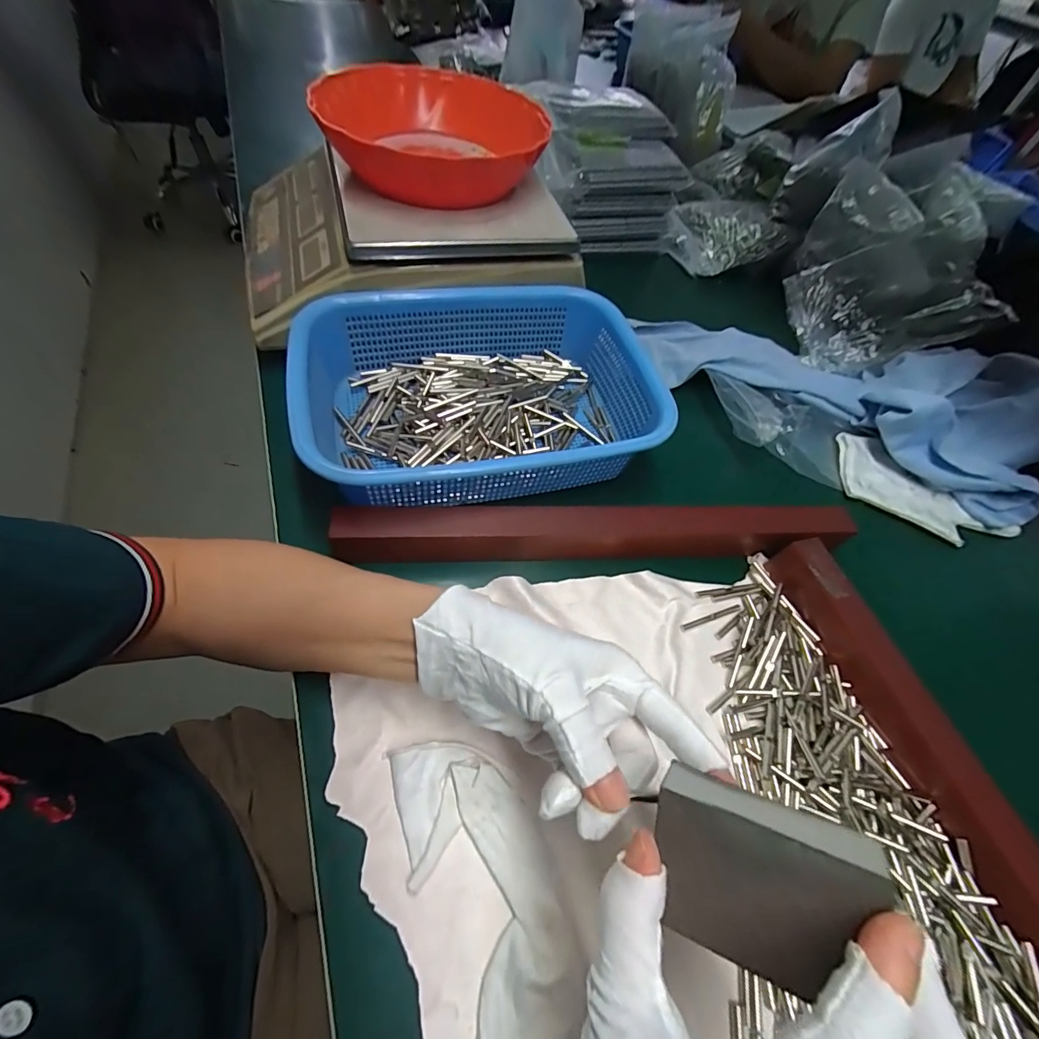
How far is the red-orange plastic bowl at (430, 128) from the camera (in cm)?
42.6
